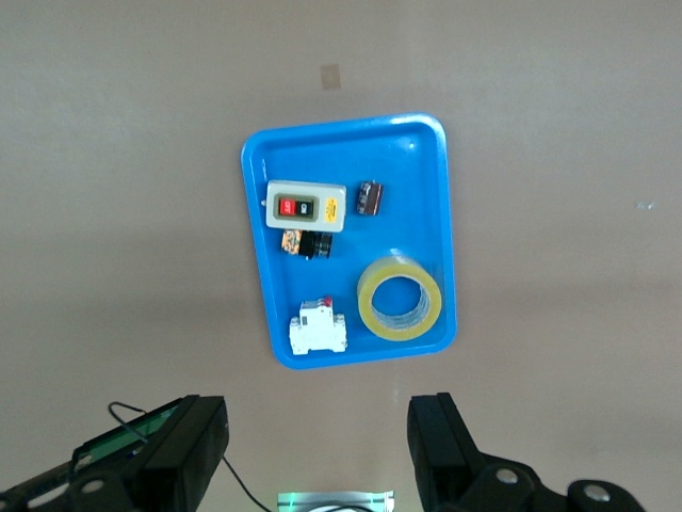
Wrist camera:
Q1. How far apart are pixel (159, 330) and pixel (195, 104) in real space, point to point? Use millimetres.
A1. About 325 millimeters

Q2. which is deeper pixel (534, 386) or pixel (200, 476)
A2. Pixel (534, 386)

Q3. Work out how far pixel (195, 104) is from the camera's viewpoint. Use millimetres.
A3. About 535 millimeters

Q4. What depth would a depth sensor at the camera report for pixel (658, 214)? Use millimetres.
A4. About 592 millimeters

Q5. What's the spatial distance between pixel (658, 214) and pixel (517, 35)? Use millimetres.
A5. About 328 millimeters

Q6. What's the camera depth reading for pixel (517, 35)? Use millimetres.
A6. About 529 millimeters

